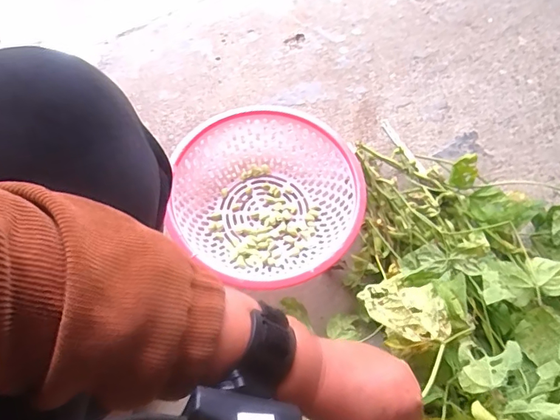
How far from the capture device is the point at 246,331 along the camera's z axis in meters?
0.300

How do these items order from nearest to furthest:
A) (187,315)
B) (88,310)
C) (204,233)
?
1. (88,310)
2. (187,315)
3. (204,233)

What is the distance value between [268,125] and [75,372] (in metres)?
0.577

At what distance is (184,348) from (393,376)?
0.157m

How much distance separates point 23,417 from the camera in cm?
32.7

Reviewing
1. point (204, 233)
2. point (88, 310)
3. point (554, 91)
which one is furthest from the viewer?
point (554, 91)

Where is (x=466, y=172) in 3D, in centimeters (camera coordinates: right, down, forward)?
(27.4, -5.5, 69.8)

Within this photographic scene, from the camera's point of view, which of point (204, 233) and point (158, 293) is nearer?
point (158, 293)

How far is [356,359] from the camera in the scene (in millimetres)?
345

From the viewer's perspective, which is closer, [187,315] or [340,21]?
[187,315]

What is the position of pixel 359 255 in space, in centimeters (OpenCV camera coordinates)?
(11.4, 6.5, 67.9)

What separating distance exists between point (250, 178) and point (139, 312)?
0.520 metres

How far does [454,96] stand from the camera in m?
0.865

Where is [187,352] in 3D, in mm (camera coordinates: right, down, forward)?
(-54, 83, 276)

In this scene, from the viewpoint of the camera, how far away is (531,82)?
88.7 centimetres

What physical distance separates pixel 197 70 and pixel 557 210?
64.1 centimetres

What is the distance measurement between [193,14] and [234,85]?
0.604ft

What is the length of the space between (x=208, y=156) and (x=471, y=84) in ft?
1.665

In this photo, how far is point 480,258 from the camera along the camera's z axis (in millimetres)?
614

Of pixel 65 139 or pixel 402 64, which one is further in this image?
pixel 402 64

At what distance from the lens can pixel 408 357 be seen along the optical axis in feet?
1.615

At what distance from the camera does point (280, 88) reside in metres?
0.874

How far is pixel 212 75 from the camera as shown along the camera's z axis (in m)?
0.884
